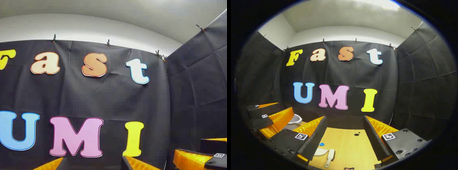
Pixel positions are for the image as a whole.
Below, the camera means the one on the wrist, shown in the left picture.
Query: What's the depth to point (150,150)?
Result: approximately 70.2 cm
Query: Judging by depth only, is point (184,127) nearer to the viewer than point (71,146)? Yes or no?
Result: no
Query: how far away is point (128,92) from the camera in this shot
Result: approximately 78.8 cm
